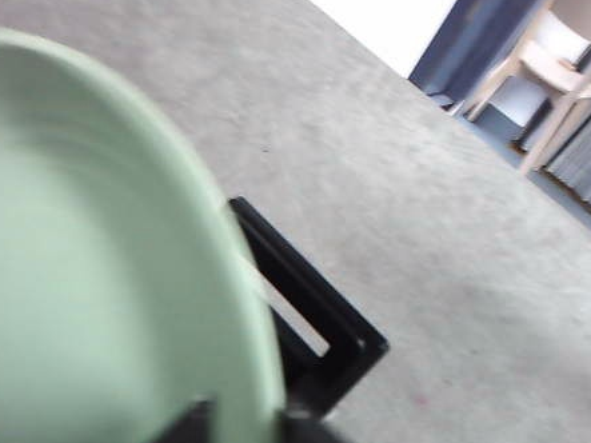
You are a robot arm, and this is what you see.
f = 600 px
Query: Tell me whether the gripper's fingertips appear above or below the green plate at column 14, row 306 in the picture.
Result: below
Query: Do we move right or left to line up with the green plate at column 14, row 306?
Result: left
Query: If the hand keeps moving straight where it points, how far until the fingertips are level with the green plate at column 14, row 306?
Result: approximately 1.6 inches
